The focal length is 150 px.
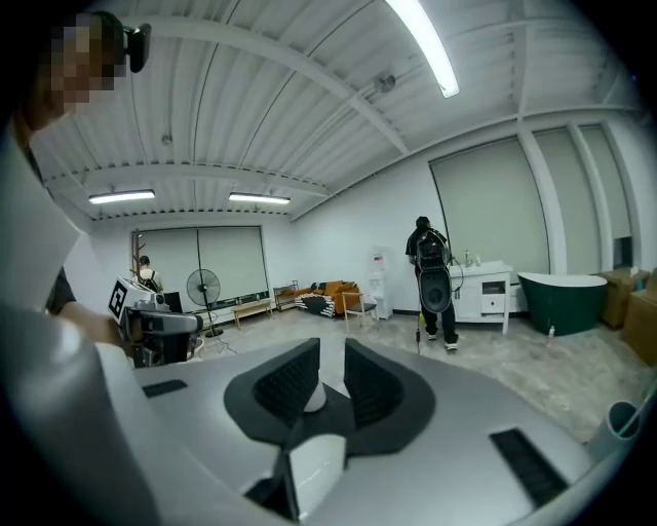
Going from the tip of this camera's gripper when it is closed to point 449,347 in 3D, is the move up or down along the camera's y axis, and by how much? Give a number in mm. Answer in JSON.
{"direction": "down", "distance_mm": 848}

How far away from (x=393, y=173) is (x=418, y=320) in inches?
102.69

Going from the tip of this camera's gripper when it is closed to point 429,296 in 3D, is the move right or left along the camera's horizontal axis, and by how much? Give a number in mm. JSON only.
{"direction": "right", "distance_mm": 1005}

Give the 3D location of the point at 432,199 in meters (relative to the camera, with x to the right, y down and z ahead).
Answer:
(1.613, -1.032, 2.140)

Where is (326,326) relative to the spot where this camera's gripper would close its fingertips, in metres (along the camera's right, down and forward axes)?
(-0.089, 1.102, 2.669)

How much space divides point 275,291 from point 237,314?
1.270 metres

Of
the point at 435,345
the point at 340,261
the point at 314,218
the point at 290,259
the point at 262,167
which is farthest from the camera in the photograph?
the point at 290,259

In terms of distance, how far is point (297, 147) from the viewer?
1939mm

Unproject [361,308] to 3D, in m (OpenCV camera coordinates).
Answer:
(0.408, 0.612, 2.066)

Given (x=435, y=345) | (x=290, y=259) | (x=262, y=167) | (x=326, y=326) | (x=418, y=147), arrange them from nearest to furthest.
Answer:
(x=435, y=345) → (x=418, y=147) → (x=262, y=167) → (x=326, y=326) → (x=290, y=259)

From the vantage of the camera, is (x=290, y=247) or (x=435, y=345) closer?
(x=435, y=345)

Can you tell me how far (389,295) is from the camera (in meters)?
2.726

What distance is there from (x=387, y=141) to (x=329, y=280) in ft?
10.646

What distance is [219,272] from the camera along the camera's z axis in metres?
3.515

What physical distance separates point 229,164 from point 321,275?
3.199 metres

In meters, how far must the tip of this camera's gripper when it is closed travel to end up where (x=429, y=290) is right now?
1.675

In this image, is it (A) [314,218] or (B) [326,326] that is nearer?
(B) [326,326]

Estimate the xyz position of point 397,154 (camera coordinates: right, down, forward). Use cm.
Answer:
(109.1, -182.1, 216.1)

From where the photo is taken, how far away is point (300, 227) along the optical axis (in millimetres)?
4618

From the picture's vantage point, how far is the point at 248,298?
397.6cm

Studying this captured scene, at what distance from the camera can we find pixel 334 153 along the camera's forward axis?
222.9 centimetres

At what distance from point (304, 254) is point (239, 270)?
1.899 m

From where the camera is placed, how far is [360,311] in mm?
2103

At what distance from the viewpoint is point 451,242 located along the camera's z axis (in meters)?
2.082

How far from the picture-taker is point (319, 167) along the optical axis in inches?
101.78

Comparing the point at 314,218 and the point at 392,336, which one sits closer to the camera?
the point at 392,336

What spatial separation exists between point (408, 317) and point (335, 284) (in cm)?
178.6
